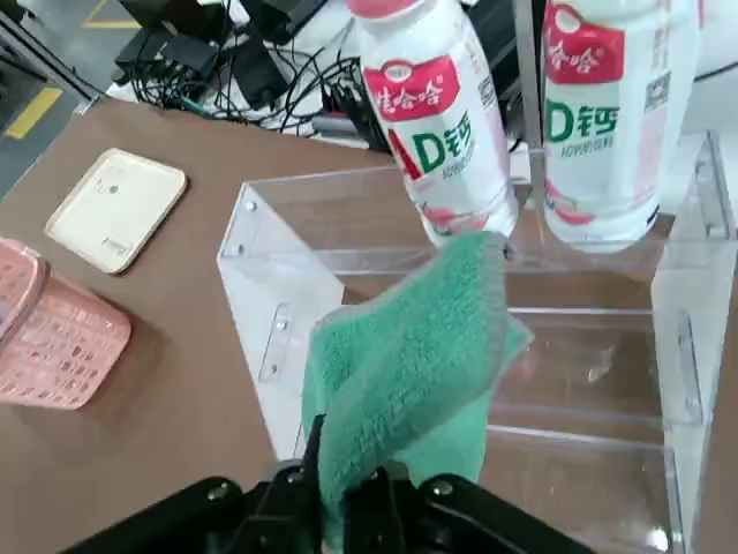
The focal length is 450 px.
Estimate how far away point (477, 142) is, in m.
0.226
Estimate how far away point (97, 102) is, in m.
1.089
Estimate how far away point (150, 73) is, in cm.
97.5
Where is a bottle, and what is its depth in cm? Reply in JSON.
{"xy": [423, 62], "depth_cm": 18.5}
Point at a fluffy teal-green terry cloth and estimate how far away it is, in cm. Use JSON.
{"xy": [406, 366], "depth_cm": 12.7}
